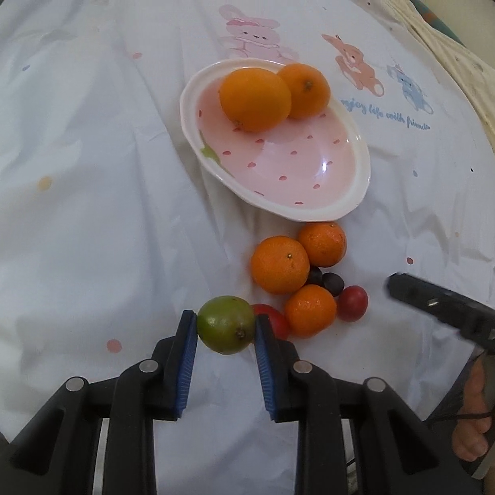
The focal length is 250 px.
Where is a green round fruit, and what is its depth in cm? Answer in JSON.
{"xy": [226, 319], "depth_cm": 11.2}
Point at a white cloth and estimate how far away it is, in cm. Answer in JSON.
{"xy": [83, 220], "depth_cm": 14.8}
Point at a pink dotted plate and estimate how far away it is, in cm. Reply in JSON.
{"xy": [308, 169], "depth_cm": 22.4}
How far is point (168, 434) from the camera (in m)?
0.14
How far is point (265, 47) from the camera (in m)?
0.23
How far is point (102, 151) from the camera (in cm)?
15.7
